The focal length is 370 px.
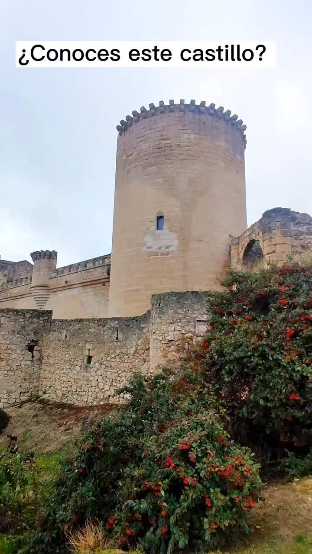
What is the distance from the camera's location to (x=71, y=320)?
11172mm

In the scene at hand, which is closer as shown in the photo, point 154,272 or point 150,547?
point 150,547

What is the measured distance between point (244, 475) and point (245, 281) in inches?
110

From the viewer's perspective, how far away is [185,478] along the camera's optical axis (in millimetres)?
3451

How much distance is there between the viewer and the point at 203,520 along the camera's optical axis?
332cm

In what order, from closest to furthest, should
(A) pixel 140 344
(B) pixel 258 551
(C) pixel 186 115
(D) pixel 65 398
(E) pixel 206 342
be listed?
(B) pixel 258 551 → (E) pixel 206 342 → (A) pixel 140 344 → (D) pixel 65 398 → (C) pixel 186 115

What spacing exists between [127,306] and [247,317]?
7.43 meters

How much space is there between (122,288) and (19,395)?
15.6ft

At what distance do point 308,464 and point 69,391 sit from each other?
7533mm

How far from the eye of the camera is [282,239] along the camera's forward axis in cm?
871

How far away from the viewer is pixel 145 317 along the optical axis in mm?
8938

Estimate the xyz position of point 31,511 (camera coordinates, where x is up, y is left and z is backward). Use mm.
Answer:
(-3052, 1612, -4773)

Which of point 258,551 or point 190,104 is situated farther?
point 190,104

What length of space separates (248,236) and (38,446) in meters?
7.85

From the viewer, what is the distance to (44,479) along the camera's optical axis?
5.61 meters

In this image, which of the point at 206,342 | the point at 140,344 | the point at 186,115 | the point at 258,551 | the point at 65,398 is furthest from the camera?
the point at 186,115

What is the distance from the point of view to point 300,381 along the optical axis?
170 inches

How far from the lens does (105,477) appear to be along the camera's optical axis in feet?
13.8

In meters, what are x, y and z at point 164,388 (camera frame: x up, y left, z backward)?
(-1.65, -0.12, -5.41)

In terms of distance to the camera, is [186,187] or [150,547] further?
[186,187]

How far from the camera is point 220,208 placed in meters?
12.4

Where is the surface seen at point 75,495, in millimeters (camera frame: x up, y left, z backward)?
(-2404, 889, -4043)

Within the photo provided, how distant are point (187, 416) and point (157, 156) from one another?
32.8 ft
